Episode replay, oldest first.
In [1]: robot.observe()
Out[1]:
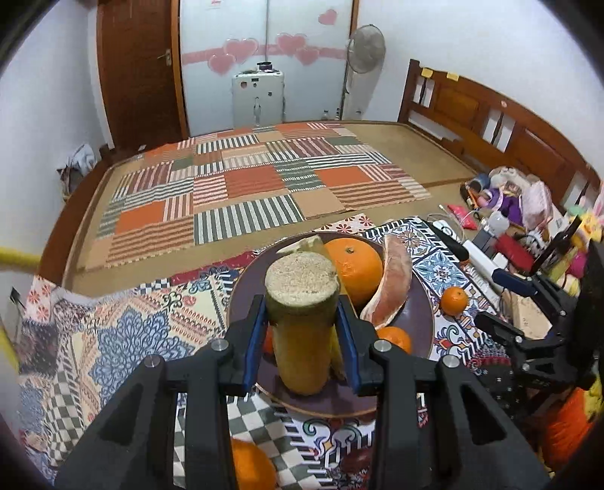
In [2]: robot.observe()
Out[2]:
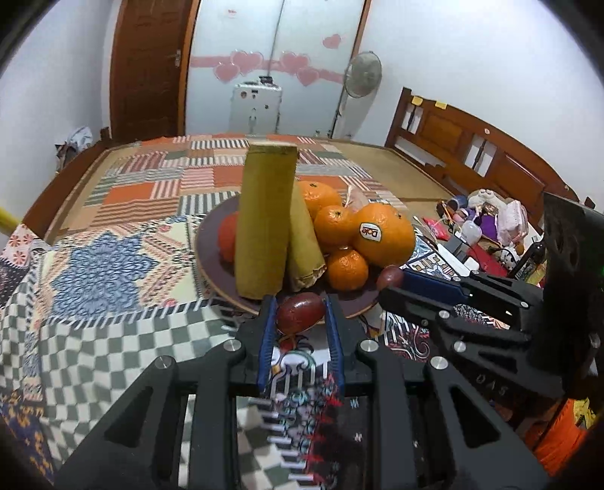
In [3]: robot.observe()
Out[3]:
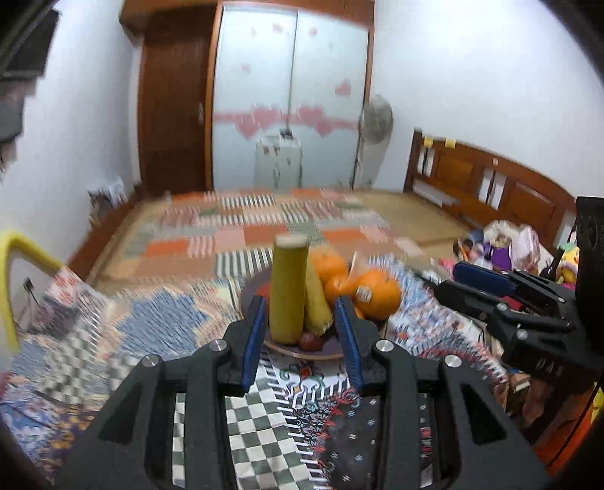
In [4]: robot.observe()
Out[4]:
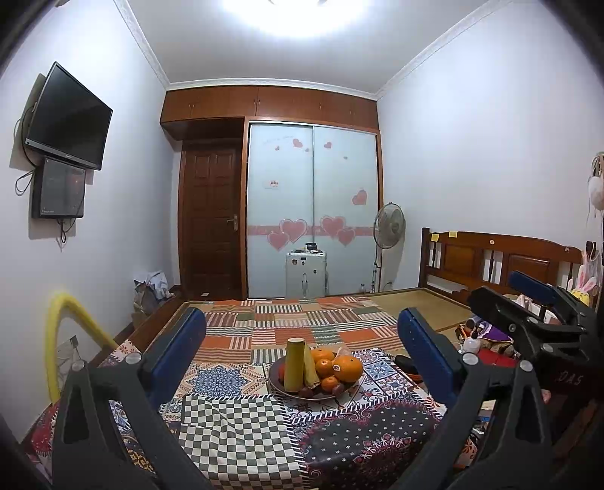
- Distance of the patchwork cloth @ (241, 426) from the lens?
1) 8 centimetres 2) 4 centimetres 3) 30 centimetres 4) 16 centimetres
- 3)
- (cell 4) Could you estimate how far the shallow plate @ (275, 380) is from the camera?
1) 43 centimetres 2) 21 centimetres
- 1)
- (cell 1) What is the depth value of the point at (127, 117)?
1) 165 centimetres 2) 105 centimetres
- 1)
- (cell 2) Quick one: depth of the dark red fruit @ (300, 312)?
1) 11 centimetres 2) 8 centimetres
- 1)
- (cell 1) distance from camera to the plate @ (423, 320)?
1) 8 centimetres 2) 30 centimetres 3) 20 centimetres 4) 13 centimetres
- 3)
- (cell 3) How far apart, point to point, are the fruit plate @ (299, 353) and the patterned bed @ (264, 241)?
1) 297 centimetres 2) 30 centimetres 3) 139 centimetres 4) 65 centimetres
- 4)
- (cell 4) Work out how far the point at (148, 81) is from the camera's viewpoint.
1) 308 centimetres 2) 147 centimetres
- 2)
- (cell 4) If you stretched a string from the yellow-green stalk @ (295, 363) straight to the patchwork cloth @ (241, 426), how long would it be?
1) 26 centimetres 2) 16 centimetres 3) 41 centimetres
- 2)
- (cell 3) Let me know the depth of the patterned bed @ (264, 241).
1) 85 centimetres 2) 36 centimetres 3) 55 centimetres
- 1)
